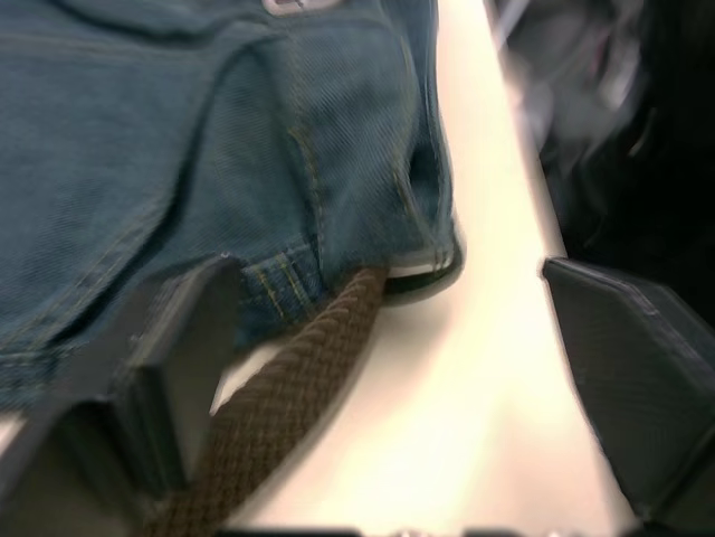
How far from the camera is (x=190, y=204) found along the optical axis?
14.7cm

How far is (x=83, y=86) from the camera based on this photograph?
17.8 centimetres

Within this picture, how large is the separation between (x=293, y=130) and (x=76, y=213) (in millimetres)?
76

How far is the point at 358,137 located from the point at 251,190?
0.040 metres

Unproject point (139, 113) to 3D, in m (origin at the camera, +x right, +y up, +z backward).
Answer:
(-0.086, 0.060, -0.172)

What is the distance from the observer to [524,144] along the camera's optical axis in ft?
0.915

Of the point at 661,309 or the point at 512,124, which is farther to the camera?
the point at 512,124

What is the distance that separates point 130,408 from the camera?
0.054 meters

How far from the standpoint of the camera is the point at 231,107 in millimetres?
166

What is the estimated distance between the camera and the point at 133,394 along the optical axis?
5.5 centimetres

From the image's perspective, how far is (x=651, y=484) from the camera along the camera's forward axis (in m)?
0.066

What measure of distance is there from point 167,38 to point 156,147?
0.226 ft

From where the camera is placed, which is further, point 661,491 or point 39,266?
point 39,266

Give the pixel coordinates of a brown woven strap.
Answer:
(291, 414)

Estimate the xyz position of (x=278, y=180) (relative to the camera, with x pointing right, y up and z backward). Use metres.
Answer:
(-0.027, 0.029, -0.148)

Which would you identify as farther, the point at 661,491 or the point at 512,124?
the point at 512,124

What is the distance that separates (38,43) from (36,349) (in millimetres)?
143

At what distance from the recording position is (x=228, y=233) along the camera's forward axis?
13.9 cm
